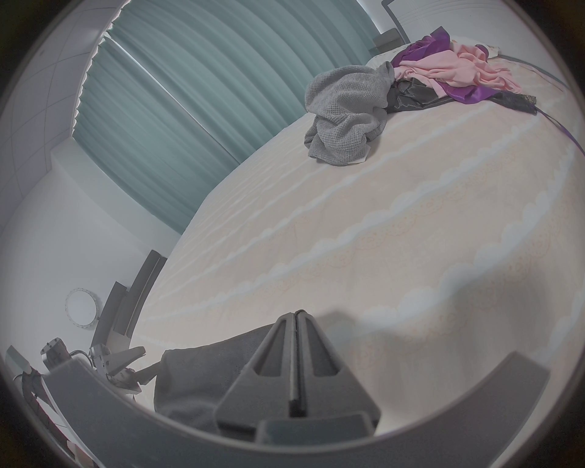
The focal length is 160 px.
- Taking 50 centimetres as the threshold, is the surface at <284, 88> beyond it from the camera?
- yes
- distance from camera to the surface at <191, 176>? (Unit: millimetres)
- approximately 1562 millimetres
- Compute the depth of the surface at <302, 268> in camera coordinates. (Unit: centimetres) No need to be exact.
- approximately 15 centimetres
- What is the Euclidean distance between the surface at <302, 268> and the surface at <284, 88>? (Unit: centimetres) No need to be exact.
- approximately 146 centimetres
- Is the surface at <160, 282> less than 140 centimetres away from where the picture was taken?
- yes
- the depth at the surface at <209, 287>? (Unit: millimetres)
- approximately 247 millimetres
